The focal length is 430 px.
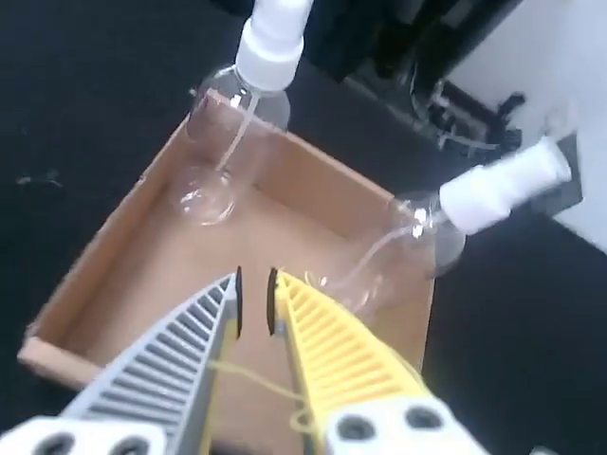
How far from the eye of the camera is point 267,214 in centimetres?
28.3

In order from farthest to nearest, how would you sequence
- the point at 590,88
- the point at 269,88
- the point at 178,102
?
the point at 590,88 → the point at 178,102 → the point at 269,88

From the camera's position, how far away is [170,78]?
0.312 meters

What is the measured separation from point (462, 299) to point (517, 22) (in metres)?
1.317

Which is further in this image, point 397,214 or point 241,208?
point 241,208

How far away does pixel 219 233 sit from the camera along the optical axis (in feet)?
0.861

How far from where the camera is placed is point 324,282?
10.75 inches

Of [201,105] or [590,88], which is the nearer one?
[201,105]

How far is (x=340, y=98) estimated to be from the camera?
1.238 ft

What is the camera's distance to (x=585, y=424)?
299 mm

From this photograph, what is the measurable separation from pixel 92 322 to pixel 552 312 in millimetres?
323

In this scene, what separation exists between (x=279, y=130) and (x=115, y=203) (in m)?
0.123

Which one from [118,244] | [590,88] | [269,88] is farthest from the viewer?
[590,88]

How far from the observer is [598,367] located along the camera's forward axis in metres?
0.329

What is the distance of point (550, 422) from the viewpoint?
286 millimetres

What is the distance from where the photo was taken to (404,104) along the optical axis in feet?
4.674

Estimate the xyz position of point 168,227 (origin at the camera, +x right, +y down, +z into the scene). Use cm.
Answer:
(-7.2, 0.3, 25.1)

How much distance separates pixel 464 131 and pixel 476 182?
57.79 inches

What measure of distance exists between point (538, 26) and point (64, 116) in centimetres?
143.5

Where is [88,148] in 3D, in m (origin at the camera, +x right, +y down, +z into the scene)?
(-0.123, -0.044, 0.261)

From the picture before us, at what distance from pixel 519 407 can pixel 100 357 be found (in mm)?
257

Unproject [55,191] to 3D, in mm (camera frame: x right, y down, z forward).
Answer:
(-132, -16, 242)

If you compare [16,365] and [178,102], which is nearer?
[16,365]
